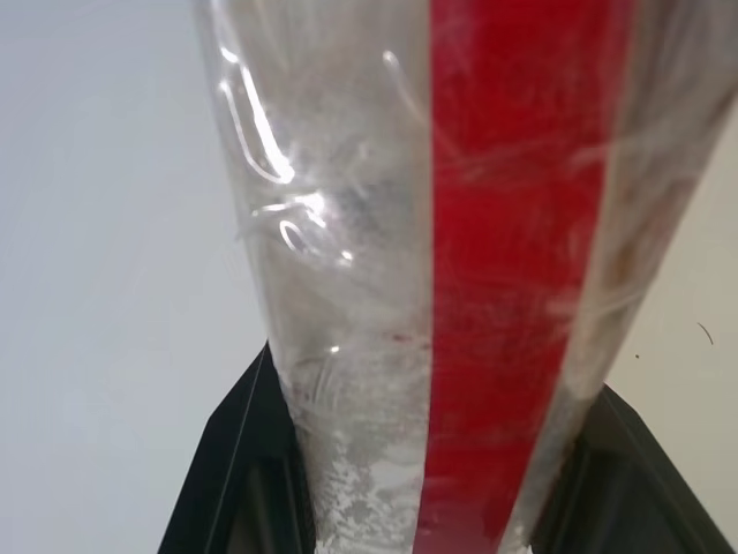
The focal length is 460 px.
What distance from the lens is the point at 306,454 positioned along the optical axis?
0.068 meters

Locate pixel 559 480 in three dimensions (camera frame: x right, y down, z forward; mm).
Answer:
(27, 29, 65)

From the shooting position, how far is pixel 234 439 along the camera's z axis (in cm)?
6.4

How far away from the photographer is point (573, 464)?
0.208 feet

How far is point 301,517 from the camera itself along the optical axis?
65 mm

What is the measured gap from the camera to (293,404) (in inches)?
2.72

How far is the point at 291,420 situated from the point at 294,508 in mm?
12

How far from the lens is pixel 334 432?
2.68 inches

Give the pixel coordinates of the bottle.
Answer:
(461,278)

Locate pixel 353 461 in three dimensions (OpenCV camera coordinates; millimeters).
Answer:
(-2, 27, 67)

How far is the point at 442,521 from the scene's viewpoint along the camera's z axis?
6.7cm

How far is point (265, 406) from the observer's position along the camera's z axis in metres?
0.067
